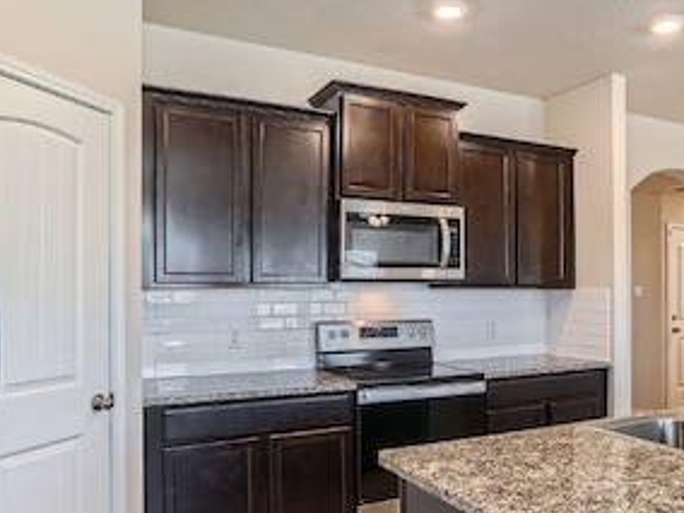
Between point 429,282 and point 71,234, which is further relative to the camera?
point 429,282

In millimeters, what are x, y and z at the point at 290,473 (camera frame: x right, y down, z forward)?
(-219, 998, 3018)

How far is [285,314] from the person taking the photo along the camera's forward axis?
3697 mm

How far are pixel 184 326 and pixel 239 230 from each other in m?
0.61

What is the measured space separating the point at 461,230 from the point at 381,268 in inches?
22.2

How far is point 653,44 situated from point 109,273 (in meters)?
2.88

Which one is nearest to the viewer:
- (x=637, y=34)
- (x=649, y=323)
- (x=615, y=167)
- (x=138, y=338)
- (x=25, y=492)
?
(x=25, y=492)

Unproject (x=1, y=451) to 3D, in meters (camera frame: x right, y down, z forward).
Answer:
(-1.03, 0.61, 2.17)

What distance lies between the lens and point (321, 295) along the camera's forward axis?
3780 millimetres

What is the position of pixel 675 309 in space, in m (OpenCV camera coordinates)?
(3.53, 0.56, 6.45)

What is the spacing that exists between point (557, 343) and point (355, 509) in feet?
6.37

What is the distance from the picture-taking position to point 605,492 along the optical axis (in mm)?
1265

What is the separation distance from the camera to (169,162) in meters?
3.17

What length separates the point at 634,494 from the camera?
1.24 m

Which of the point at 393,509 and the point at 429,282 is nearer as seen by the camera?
the point at 393,509

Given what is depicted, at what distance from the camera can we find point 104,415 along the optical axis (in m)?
2.58

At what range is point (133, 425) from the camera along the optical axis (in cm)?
269

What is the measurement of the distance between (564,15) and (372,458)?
7.63 feet

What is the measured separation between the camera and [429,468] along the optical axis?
152cm

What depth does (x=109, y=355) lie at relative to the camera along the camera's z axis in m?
2.60

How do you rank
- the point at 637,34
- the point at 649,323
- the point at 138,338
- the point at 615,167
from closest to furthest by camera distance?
the point at 138,338, the point at 637,34, the point at 615,167, the point at 649,323

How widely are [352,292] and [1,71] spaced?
2.12 m
